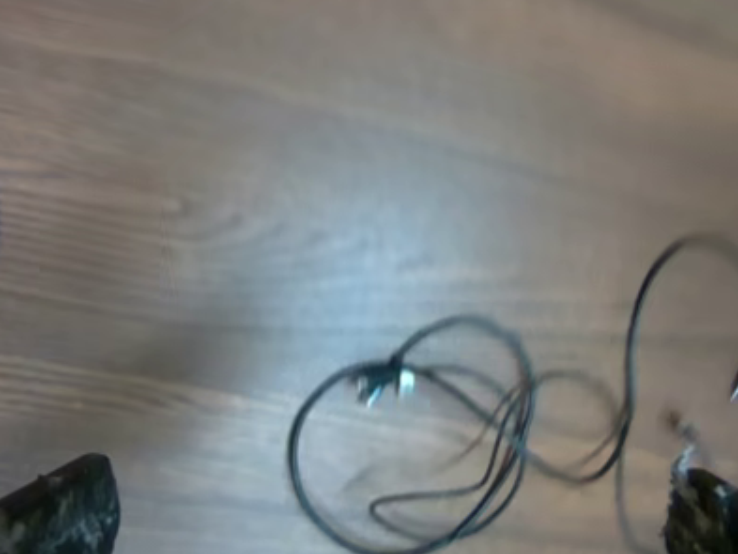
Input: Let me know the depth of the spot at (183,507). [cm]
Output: approx. 41.4 cm
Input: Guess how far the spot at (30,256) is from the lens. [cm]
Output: approx. 40.3 cm
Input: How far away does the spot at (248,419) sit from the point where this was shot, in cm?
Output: approx. 42.8 cm
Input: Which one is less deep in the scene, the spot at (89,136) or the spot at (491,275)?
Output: the spot at (89,136)
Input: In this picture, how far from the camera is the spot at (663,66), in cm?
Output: approx. 53.4 cm
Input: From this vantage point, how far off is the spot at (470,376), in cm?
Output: approx. 47.0 cm
